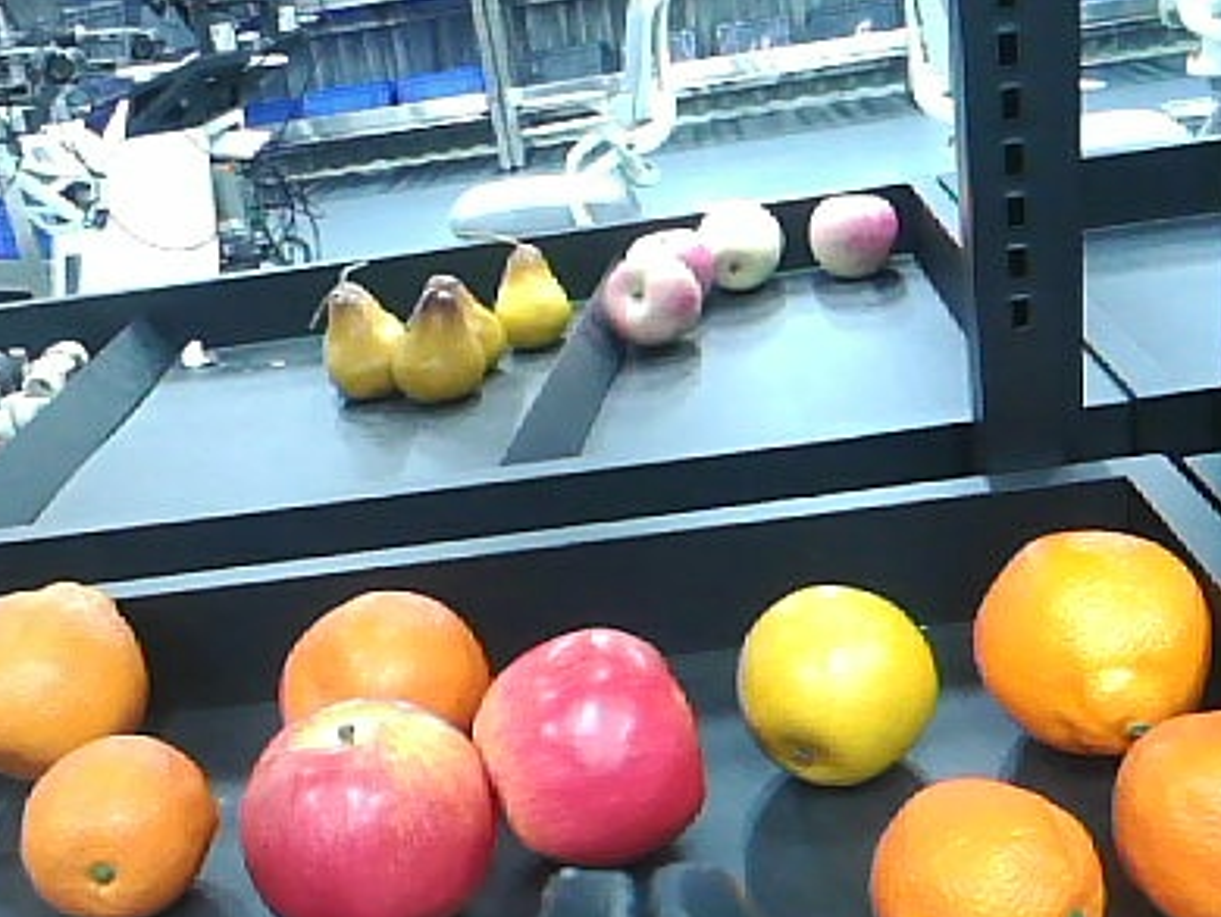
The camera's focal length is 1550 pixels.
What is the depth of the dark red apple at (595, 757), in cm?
59.9
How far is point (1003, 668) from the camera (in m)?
0.65
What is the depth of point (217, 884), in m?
0.66
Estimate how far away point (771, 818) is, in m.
0.65
